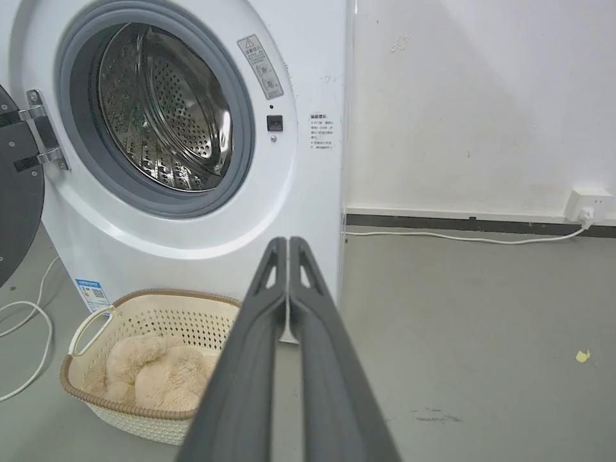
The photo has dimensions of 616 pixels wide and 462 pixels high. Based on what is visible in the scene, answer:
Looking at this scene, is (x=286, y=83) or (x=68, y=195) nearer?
(x=286, y=83)

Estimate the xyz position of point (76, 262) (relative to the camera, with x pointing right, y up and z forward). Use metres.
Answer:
(-0.509, -0.070, 0.645)

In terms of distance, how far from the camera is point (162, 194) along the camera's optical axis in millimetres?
582

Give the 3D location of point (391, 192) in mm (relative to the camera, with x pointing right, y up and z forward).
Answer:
(262, 125, 1031)

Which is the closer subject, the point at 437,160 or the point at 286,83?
the point at 286,83

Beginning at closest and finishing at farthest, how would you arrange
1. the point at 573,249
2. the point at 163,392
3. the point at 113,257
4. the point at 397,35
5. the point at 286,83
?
the point at 286,83 < the point at 163,392 < the point at 113,257 < the point at 397,35 < the point at 573,249

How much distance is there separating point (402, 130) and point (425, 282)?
1.412 ft

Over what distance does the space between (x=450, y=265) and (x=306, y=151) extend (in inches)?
26.30

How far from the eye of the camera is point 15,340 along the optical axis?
2.312 ft

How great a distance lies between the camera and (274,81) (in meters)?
0.414

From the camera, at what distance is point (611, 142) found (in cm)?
86.9

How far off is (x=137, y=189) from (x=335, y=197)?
0.376 metres

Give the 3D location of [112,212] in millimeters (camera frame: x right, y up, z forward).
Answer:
(-378, 37, 577)

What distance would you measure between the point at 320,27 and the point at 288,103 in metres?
0.098

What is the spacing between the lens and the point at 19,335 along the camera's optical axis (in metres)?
0.718

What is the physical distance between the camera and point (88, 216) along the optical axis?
575mm

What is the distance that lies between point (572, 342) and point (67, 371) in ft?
3.199

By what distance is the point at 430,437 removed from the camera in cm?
54.4

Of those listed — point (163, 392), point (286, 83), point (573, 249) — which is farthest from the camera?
point (573, 249)

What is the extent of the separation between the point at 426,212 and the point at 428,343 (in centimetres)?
46.8

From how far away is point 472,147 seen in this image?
0.927m

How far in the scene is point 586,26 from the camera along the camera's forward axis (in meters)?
0.745

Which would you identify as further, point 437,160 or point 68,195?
point 437,160
